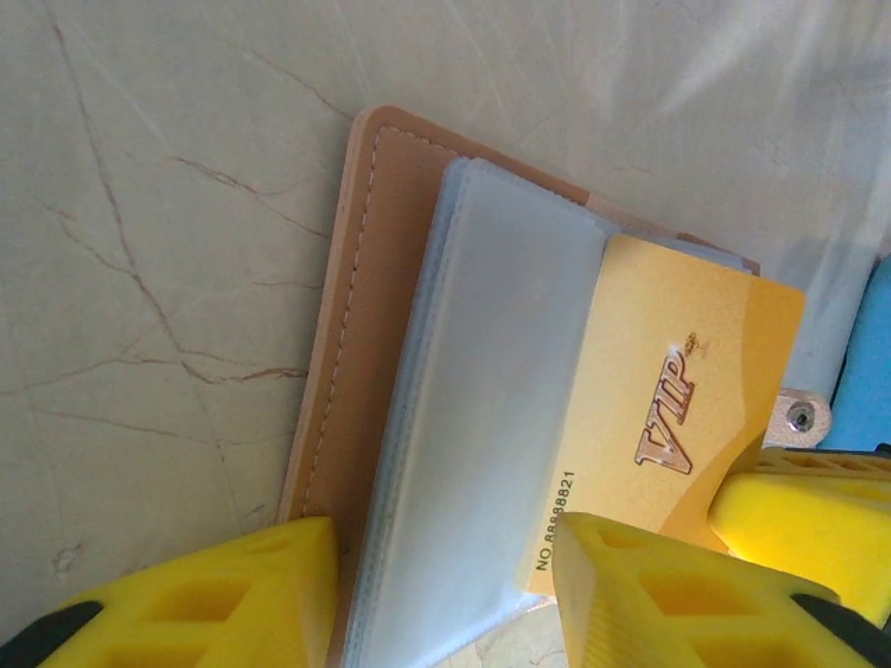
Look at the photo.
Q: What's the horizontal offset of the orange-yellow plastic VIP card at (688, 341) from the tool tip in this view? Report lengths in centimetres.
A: 5.6 centimetres right.
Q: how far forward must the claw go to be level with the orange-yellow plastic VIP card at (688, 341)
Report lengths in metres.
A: 0.041 metres.
